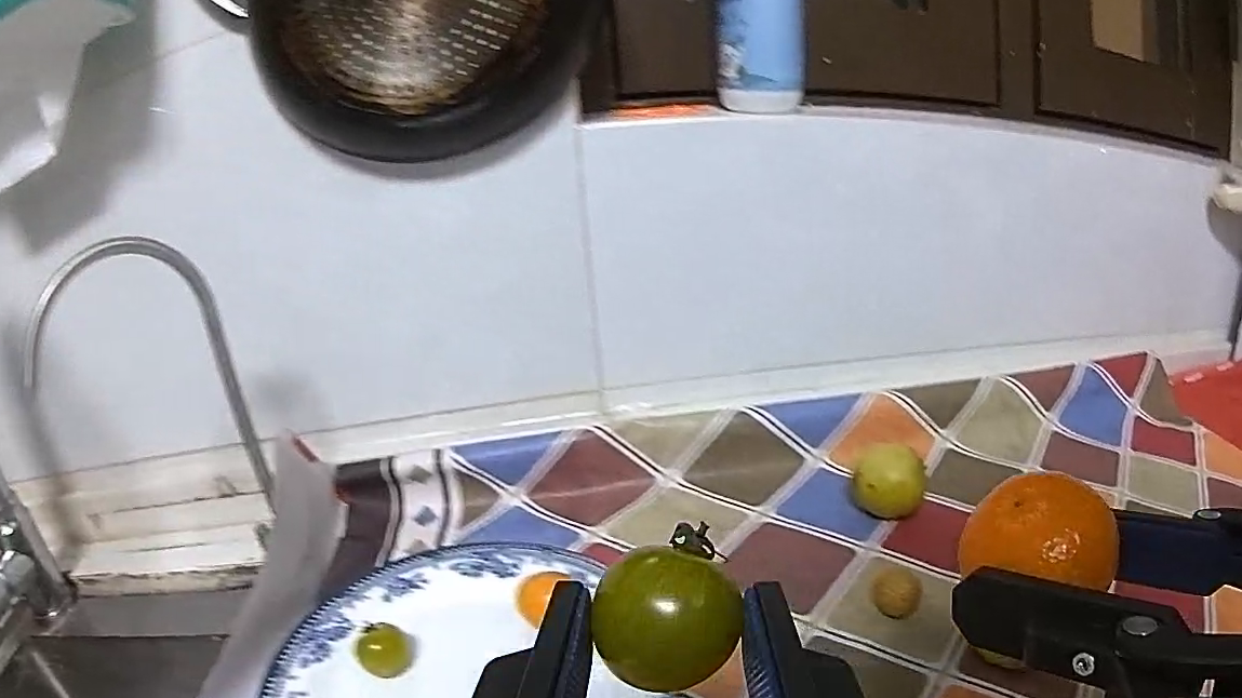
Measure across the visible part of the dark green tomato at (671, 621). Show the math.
True span ≈ 2.8 cm
Endpoints: (631, 552), (706, 680)
Span in pixels = √((706 − 631)² + (680 − 552)²) = 148 px
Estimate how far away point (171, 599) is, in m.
0.38
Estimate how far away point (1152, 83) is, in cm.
48.3
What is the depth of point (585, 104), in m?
0.43
